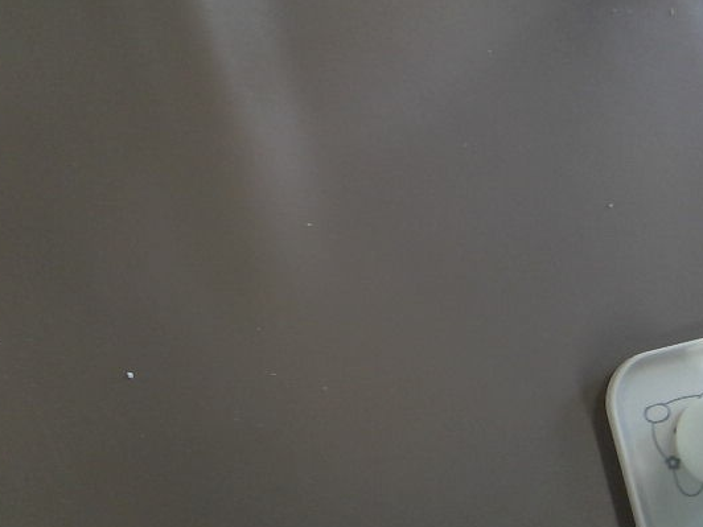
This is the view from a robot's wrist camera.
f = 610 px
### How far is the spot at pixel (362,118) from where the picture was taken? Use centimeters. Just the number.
40

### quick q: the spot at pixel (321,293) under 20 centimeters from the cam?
Nope

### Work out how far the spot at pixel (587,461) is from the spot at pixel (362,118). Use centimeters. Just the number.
26

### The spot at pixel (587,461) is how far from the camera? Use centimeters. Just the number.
38

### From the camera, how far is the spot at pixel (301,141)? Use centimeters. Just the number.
39

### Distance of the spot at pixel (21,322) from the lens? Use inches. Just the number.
14

